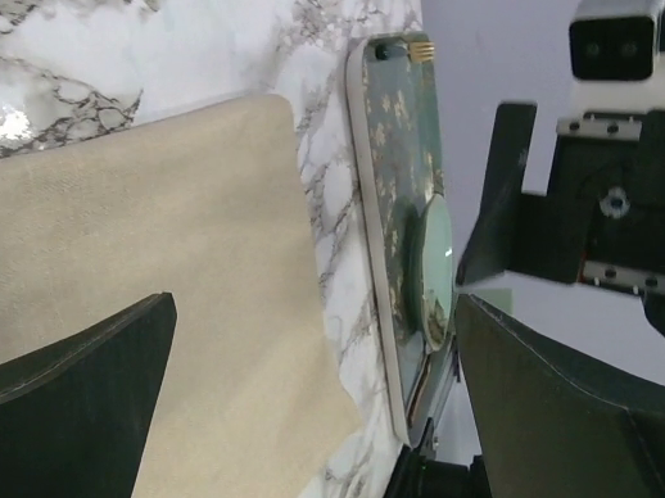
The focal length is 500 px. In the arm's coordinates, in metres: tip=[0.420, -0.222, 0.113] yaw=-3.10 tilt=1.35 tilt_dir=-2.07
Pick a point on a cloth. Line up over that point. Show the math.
Cloth: at (41, 243)
Spot straight below the gripper: (84, 304)
Offset right in the image ≈ -0.019 m
Offset up in the image ≈ 0.021 m
Image right, in the arm's axes = (cos(yaw), sin(yaw)) = (cos(-3.10), sin(-3.10)) = (-0.999, -0.042)
Image up, in the arm's axes = (-sin(yaw), cos(yaw)) = (0.042, -0.999)
Move = offset right × image right + offset up × image up = -0.019 × (-0.999, -0.042) + 0.021 × (0.042, -0.999) = (0.020, -0.020) m
Target = tip + move = (0.420, -0.222) + (0.020, -0.020) = (0.440, -0.242) m
Length of the move = √(0.020² + (-0.020)²) = 0.028 m
Lined up before the move (within 0.02 m)? 0.028 ≥ 0.02, so no
